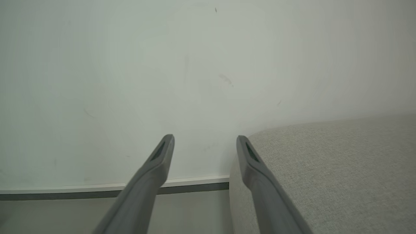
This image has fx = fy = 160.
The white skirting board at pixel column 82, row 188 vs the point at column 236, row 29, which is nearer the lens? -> The point at column 236, row 29, by the look of it.
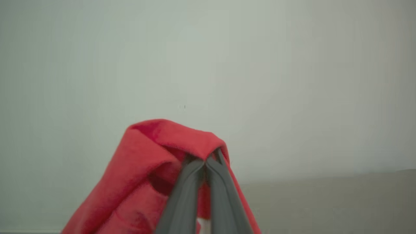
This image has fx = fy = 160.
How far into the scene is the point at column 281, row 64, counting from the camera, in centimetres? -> Looks like 57.2 cm.
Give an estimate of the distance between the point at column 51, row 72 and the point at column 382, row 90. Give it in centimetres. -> That's roughly 126.6 cm.
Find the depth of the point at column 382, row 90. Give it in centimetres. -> I'd say 62.1 cm.
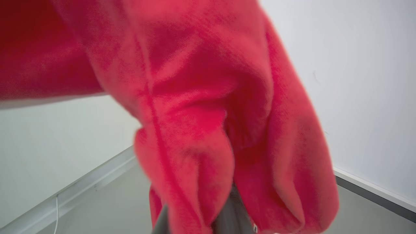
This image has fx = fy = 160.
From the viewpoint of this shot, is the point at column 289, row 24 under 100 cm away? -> yes
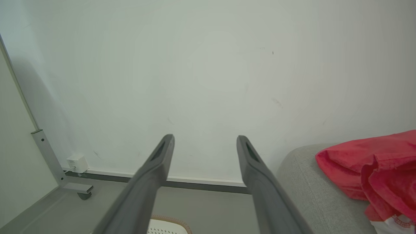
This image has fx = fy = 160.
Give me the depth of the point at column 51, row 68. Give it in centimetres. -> Close to 70.9 cm.
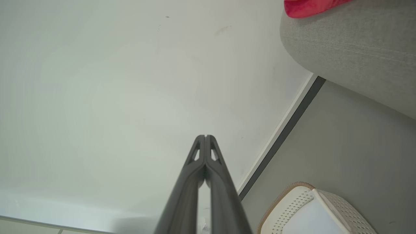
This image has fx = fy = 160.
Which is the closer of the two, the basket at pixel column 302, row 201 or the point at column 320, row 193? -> The point at column 320, row 193 is nearer.
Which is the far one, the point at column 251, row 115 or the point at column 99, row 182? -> The point at column 99, row 182, by depth.
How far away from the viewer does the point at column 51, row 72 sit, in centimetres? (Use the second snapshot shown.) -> 52.1 cm.
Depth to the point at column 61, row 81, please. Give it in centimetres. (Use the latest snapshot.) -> Maybe 52.2 cm.
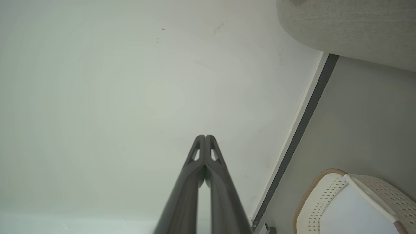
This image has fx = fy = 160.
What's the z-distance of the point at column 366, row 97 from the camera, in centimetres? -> I'd estimate 44.2 cm.
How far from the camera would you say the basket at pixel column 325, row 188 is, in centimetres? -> It's roughly 44.6 cm from the lens.
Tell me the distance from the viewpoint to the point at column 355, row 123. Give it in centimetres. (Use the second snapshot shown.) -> Approximately 64.2 cm.
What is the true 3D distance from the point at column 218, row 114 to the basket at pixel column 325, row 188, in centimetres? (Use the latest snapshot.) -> About 41.6 cm apart.
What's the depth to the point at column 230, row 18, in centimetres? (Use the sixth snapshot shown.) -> The point at column 230, row 18 sits about 46.2 cm away.
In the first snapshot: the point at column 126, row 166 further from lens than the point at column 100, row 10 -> yes
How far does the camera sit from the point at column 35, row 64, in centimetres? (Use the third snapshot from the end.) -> Its depth is about 71.9 cm.
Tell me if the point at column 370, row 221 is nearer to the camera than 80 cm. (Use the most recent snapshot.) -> yes
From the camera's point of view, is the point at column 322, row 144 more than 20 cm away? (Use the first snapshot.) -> yes
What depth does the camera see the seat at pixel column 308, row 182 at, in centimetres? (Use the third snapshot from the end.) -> Maybe 34.4 cm.
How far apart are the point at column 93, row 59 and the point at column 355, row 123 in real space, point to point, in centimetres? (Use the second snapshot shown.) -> It comes to 103.4 cm.
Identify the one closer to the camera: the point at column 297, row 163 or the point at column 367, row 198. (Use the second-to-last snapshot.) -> The point at column 367, row 198, it seems.
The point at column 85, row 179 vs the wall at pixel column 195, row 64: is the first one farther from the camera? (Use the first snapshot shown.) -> yes
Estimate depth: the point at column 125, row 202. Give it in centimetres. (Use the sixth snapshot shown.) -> 87.8 cm.
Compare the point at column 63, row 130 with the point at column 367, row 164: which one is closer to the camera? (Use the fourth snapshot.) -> The point at column 367, row 164, I think.
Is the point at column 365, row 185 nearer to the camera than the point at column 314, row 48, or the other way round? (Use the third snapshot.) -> The point at column 314, row 48, by the look of it.
